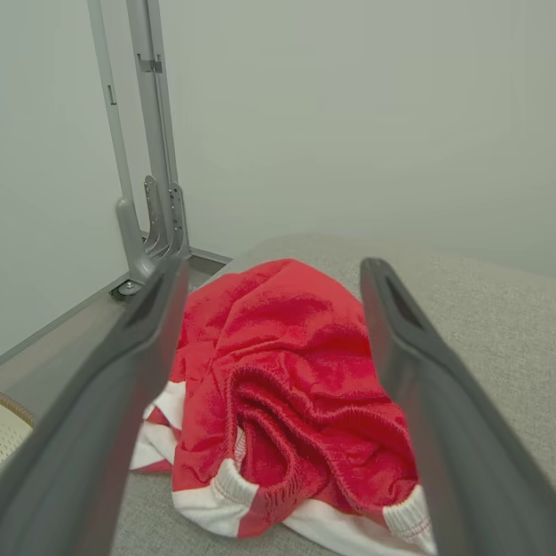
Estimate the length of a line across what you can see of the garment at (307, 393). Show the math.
True size ≈ 14.4 cm
Opposite edges: (283, 522), (330, 278)
Size in pixels = √((330 − 283)² + (522 − 278)²) = 248 px
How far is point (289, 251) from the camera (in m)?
0.488
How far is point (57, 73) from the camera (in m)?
0.730
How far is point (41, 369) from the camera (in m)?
0.912
